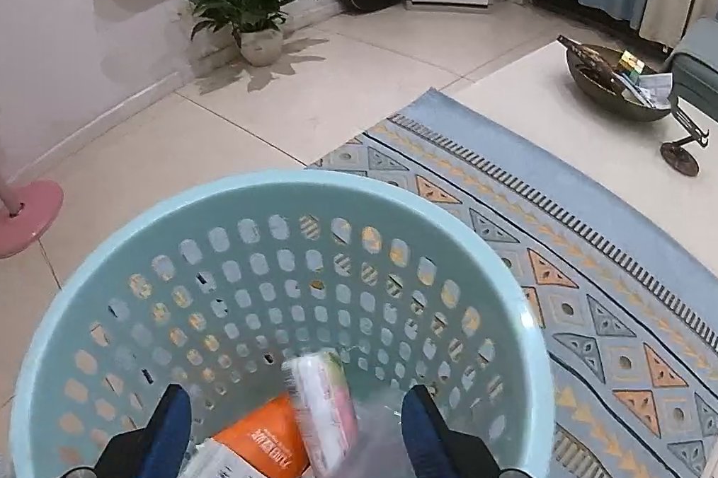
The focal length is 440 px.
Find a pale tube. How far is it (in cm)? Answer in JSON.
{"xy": [323, 404], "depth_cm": 32.6}
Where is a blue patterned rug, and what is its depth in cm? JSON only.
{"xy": [585, 256], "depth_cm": 47.6}
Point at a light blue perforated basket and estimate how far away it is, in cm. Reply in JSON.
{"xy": [132, 327], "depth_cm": 26.9}
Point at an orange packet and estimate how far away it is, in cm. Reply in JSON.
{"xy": [266, 440], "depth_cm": 33.1}
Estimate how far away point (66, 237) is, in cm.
125.0
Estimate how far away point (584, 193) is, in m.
0.54
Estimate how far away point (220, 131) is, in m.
1.43
